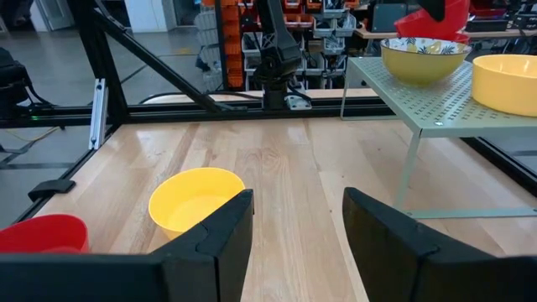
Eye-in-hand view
[request] Are my finger tips less than 830 mm off from the red bowl at pixel x=51, y=233?
[reply] Yes
[request] In this wrist-cam shot, is the yellow mini bowl at pixel x=196, y=191 on the left or the right side of the fingers?
[reply] Left
